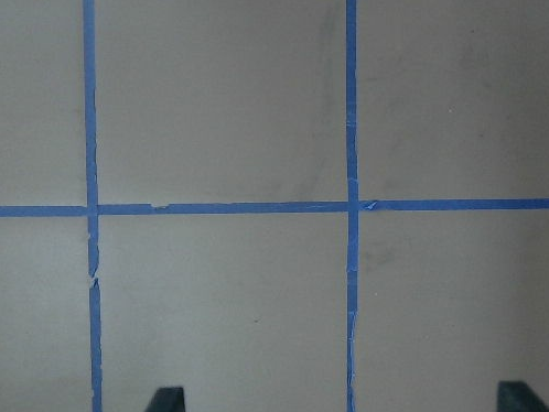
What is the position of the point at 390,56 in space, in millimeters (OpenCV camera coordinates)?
(110, -141, 479)

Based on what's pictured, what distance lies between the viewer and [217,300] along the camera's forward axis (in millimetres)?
488

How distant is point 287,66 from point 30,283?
315 millimetres

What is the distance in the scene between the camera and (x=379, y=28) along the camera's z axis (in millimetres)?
479

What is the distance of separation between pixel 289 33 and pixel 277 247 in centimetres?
20.1

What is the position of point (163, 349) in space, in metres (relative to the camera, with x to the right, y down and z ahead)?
(-0.105, 0.137, 0.490)

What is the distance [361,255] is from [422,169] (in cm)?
10.1

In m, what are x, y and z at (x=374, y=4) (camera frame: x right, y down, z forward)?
(0.094, -0.189, 0.478)

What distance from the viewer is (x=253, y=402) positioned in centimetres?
49.2

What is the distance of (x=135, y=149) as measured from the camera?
0.484m

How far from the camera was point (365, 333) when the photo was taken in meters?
0.489

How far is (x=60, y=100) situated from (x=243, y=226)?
0.671 feet

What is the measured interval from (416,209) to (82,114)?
326mm

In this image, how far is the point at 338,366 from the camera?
19.30 inches

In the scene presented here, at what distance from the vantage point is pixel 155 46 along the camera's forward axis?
48.0 cm

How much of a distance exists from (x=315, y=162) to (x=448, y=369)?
0.240 m

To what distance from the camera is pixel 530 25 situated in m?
0.477

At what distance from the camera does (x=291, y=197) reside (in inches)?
19.09
